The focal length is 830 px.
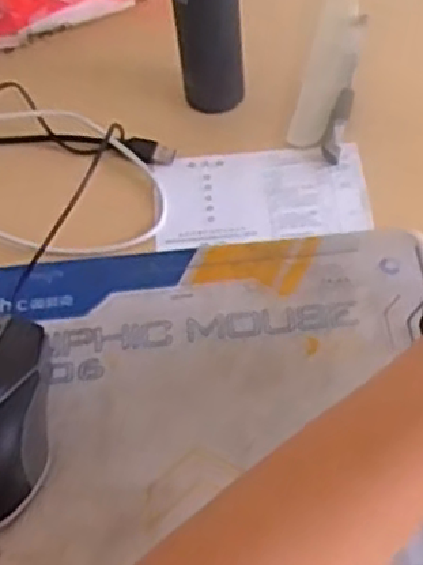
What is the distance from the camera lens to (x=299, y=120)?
0.57 meters

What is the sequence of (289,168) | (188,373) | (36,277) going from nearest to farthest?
(188,373), (36,277), (289,168)

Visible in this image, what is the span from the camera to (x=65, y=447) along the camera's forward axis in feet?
1.42

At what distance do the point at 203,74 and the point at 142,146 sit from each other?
0.06m

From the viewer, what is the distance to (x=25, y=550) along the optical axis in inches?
15.80

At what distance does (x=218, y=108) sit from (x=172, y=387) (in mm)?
220

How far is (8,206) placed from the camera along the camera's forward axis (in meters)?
0.54

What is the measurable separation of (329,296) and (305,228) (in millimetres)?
55

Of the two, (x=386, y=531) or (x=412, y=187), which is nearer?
(x=386, y=531)

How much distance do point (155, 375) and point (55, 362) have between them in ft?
0.18

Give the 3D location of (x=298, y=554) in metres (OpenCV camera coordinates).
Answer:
(0.031, 0.096, 0.284)

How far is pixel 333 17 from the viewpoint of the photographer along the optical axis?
2.094ft

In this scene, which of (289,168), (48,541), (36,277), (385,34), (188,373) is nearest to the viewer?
(48,541)

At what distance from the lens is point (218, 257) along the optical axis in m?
0.50

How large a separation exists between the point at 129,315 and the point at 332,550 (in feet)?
0.74

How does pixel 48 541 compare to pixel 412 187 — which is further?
pixel 412 187

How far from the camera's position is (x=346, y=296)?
481 mm

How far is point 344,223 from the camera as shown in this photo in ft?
1.70

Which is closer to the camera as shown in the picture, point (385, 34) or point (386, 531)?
point (386, 531)

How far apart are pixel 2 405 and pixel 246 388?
123 mm

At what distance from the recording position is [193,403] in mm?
439

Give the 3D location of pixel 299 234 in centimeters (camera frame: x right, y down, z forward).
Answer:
(5.5, -2.9, 51.4)

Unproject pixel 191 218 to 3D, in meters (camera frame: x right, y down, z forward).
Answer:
(-0.012, -0.038, 0.528)
